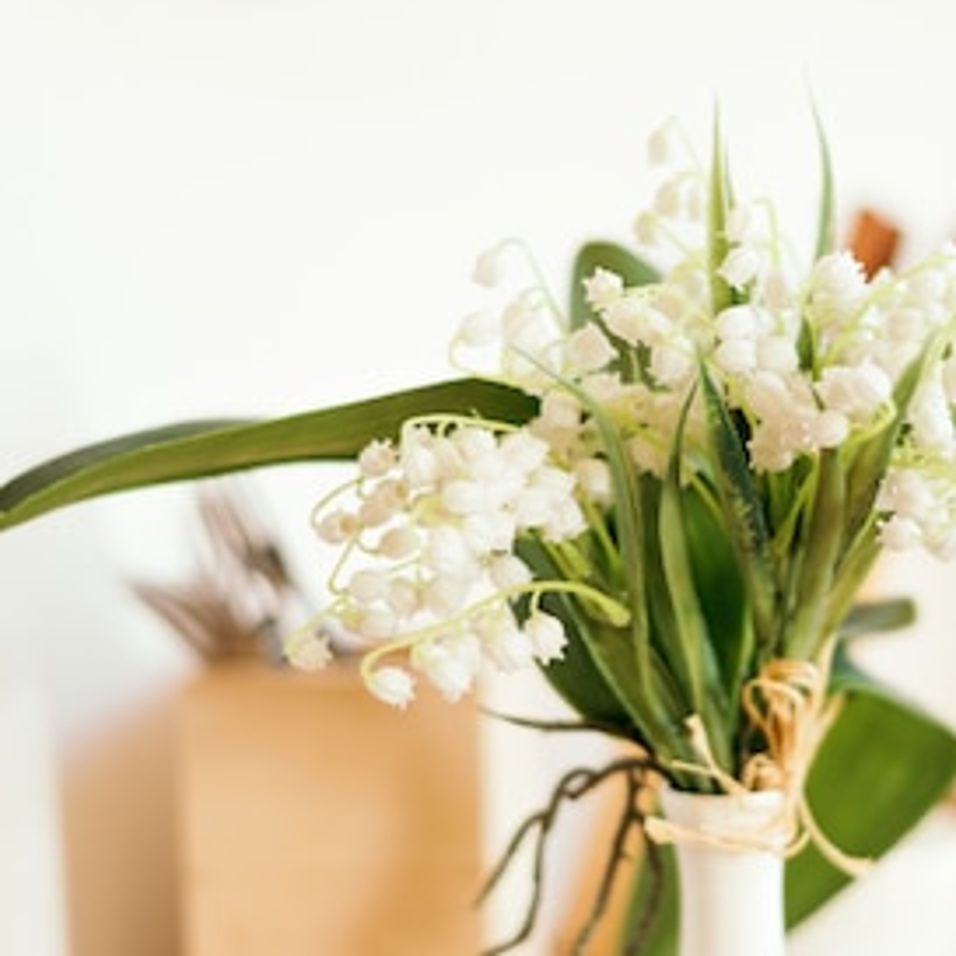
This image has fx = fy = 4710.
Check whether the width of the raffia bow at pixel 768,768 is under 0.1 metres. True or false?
True
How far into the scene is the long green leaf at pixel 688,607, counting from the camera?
1.28 metres
